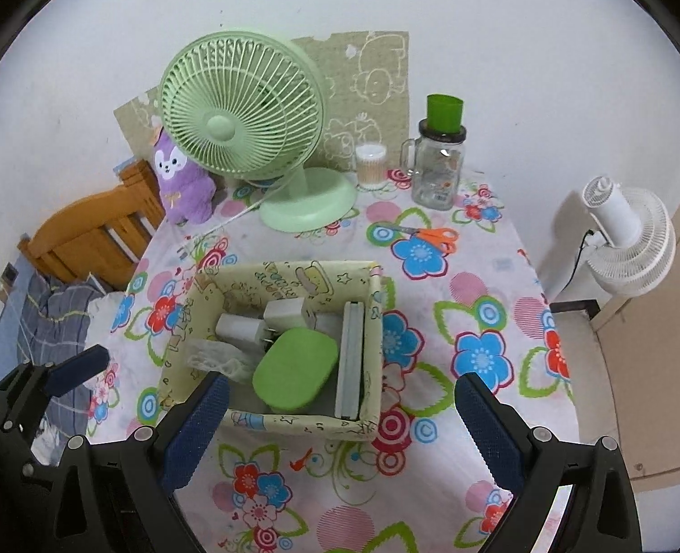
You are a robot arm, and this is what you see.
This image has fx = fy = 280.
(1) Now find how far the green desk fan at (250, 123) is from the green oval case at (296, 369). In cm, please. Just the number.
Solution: 25.7
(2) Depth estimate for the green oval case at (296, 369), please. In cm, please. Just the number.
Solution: 25.2
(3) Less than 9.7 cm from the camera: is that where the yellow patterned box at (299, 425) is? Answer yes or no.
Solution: no
